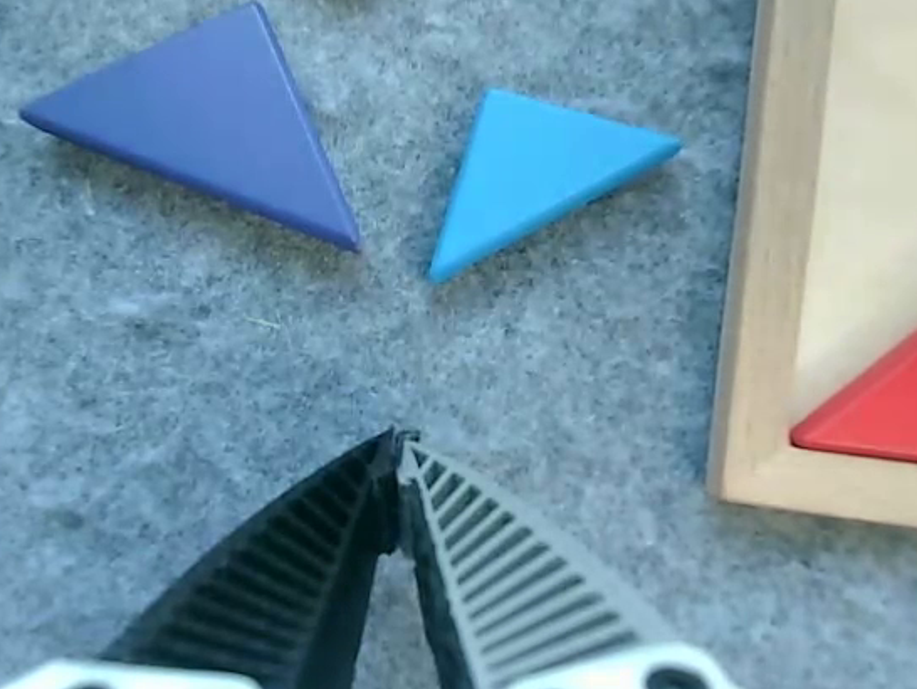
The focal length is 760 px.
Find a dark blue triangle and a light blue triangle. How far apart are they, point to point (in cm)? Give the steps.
Dark blue triangle: at (205, 116), depth ≈ 13.0 cm
Light blue triangle: at (541, 175), depth ≈ 12.5 cm
Offset in the image plane ≈ 5.8 cm
Depth offset = 13.0 − 12.5 = 0.5 cm
Straight-line distance = √(offset in the image plane² + depth offset²) = √(5.8² + 0.5²) = 5.8 cm
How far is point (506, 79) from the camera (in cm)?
13.6
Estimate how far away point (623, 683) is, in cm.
7.3
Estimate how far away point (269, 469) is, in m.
0.134
